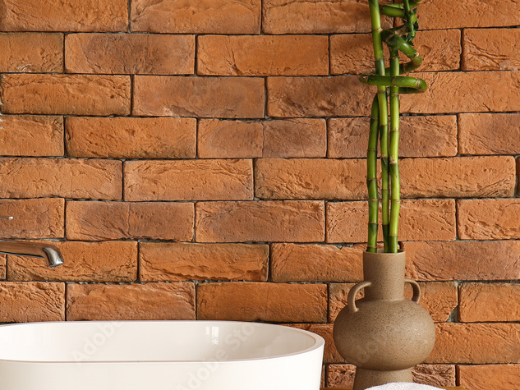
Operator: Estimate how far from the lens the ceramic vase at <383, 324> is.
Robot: 1.46 m.
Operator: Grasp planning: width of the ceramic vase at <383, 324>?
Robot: 0.15 m.
